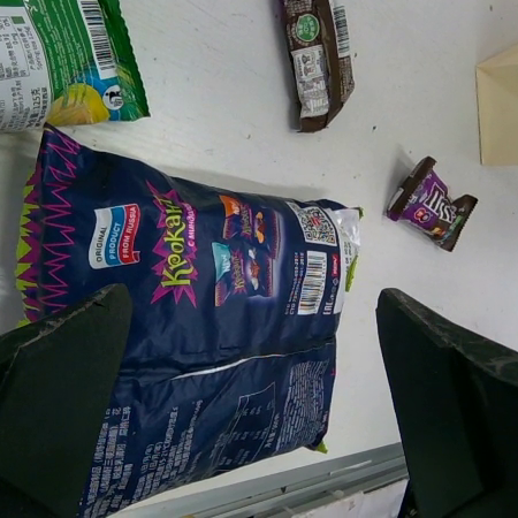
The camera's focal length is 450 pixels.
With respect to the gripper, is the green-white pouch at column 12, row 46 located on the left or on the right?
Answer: left
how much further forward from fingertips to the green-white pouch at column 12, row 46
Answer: 7.3 centimeters
